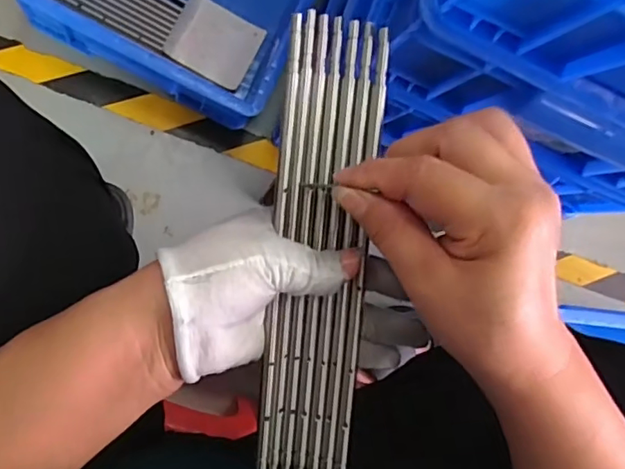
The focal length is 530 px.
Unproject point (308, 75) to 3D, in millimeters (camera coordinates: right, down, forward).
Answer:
(-3, -82, 282)

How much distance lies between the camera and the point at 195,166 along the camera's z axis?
68.9cm

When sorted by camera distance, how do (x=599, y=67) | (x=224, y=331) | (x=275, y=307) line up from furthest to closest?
(x=599, y=67)
(x=275, y=307)
(x=224, y=331)

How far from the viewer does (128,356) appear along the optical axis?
24.4cm

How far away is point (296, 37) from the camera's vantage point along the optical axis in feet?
0.904

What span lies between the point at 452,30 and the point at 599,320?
1.792ft

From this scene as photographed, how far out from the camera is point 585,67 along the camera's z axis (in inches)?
12.90

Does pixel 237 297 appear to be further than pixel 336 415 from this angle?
No

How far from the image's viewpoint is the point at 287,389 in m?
0.302

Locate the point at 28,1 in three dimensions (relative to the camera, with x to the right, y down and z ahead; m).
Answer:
(-0.302, -0.247, 0.538)

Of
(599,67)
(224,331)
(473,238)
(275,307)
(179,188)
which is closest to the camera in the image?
(473,238)

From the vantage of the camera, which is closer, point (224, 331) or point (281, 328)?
point (224, 331)

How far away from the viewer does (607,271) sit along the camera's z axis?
84.2 centimetres

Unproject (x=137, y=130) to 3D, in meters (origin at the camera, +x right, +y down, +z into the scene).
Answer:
(-0.223, -0.132, 0.657)

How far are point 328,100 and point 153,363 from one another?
16.2 cm

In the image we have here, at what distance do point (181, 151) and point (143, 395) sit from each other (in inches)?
18.60

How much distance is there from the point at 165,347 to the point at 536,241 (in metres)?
0.172

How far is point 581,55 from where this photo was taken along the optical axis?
32.5 centimetres

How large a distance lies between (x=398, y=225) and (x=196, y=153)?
0.487 m

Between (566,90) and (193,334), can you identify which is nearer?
(193,334)

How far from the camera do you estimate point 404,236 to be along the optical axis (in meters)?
0.251

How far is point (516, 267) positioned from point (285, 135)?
0.127 m

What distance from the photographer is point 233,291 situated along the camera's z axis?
0.248m
